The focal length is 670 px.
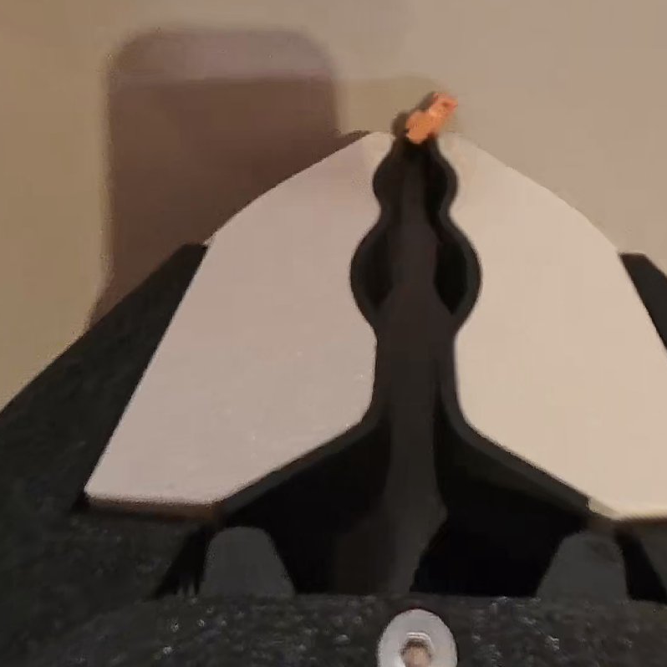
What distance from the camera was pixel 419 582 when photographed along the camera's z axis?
153mm

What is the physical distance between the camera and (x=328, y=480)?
74 millimetres

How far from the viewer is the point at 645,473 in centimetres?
6.8

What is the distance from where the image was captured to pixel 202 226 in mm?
145

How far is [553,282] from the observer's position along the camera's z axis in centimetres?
8.8

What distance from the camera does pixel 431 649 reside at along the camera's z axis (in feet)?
0.190

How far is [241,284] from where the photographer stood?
9.2cm

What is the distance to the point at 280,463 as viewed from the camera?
0.073 meters
